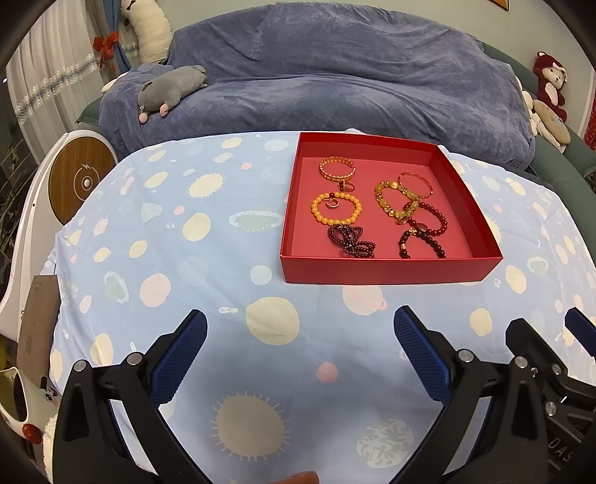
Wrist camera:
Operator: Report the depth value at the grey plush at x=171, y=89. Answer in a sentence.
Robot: I'd estimate 77.4 centimetres.
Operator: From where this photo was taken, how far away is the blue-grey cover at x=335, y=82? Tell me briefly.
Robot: Close to 82.6 centimetres.
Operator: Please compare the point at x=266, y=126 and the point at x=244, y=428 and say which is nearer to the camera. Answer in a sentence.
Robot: The point at x=244, y=428 is closest.
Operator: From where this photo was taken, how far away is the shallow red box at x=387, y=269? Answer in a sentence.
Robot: I'd say 19.9 centimetres.
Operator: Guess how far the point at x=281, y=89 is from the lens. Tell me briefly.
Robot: About 81.6 centimetres.
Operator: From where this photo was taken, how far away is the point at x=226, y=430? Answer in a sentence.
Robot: The point at x=226, y=430 sits about 14.2 centimetres away.
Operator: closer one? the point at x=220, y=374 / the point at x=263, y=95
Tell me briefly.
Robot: The point at x=220, y=374.
